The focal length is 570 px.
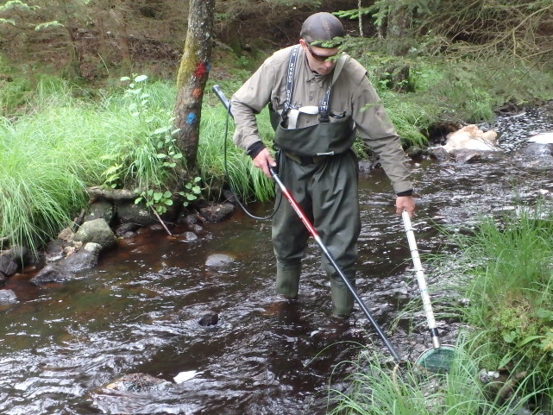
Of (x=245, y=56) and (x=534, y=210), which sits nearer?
(x=534, y=210)

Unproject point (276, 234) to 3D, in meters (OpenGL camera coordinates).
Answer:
(0.00, -0.22, -4.66)

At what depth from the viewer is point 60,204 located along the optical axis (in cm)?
660

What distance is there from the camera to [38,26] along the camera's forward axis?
9217 millimetres

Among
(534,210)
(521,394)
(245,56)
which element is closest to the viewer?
(521,394)

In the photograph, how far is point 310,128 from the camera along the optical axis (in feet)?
13.3

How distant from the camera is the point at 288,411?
3.52m

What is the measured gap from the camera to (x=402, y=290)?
16.4 ft

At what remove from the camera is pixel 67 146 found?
704 cm

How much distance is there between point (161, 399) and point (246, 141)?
1924 millimetres

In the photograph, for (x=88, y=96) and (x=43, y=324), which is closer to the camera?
(x=43, y=324)

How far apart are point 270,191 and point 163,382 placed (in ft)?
14.4

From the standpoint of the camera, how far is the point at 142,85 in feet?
31.5

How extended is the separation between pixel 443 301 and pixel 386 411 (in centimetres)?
155

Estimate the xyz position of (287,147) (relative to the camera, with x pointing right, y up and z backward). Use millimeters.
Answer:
(80, 431, -4166)

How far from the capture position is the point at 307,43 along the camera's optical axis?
378 centimetres

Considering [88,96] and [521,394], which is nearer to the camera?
[521,394]

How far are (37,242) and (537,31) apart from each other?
17.2ft

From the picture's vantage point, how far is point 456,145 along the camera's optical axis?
10.1 meters

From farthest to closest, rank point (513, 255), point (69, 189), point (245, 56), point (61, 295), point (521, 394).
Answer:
point (245, 56) > point (69, 189) > point (61, 295) > point (513, 255) > point (521, 394)

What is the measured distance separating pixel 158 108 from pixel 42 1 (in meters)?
3.84

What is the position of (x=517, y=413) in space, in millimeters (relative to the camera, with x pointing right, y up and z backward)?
(1203, -1032, -2885)

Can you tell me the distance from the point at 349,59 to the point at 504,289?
5.92 feet
